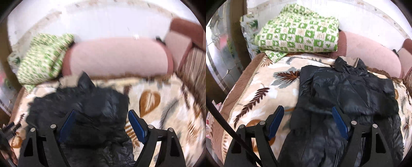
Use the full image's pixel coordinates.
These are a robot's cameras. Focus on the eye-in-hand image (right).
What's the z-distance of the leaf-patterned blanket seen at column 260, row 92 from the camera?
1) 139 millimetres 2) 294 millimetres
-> 2
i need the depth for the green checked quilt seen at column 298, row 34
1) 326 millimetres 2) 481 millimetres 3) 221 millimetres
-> 1
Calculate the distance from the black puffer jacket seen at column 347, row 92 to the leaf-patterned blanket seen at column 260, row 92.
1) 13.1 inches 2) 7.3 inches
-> 1
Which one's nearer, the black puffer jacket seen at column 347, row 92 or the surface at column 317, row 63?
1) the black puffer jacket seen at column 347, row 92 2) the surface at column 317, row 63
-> 1
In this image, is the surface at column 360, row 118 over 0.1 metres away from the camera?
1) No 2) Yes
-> 2
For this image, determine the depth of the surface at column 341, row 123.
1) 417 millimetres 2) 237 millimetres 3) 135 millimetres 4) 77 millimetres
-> 4
